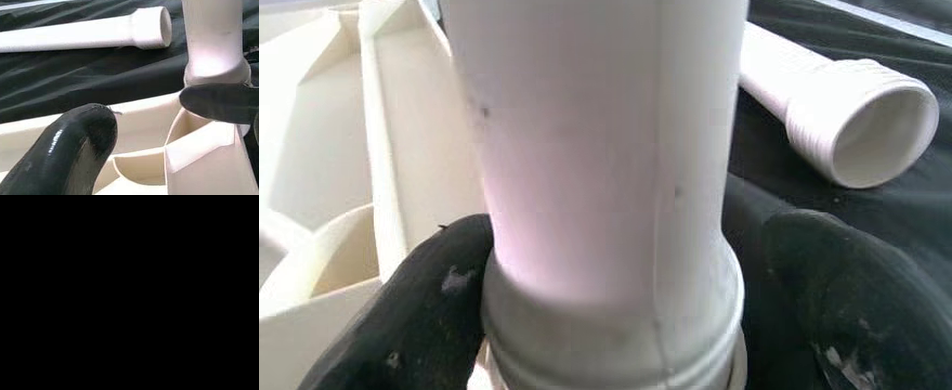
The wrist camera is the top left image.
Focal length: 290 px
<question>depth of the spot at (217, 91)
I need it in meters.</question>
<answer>Maybe 0.189 m.</answer>
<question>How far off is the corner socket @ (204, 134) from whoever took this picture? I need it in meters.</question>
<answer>The camera is 0.203 m from the corner socket @ (204, 134).</answer>
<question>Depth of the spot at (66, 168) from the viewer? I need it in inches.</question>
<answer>It's 2.6 in away.</answer>
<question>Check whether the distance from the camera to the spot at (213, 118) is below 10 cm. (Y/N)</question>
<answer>N</answer>
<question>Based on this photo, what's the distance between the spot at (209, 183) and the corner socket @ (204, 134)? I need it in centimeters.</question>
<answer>Just about 3.5 cm.</answer>
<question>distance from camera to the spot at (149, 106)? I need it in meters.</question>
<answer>Roughly 0.257 m.</answer>
